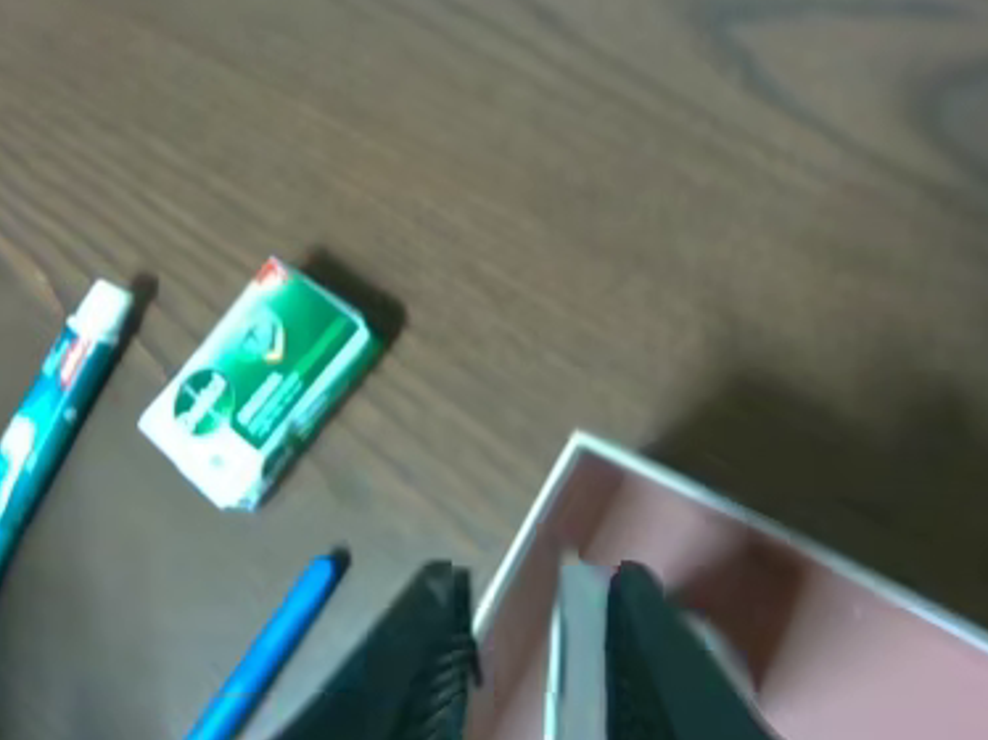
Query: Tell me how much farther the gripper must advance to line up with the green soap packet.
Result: 224 millimetres.
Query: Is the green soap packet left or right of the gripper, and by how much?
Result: 95 millimetres to the left.
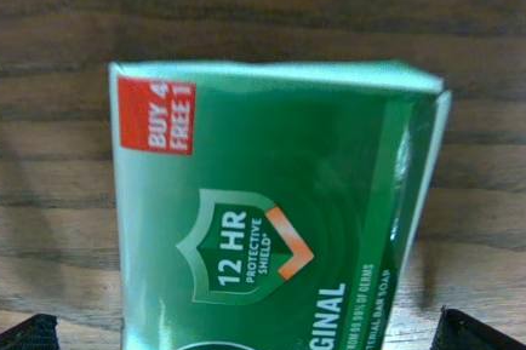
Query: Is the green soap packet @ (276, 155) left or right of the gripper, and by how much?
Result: 7 millimetres to the right.
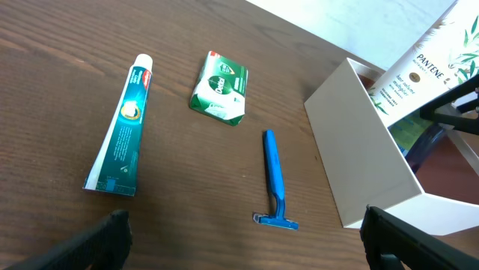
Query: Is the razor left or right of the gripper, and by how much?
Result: 30 millimetres to the right.
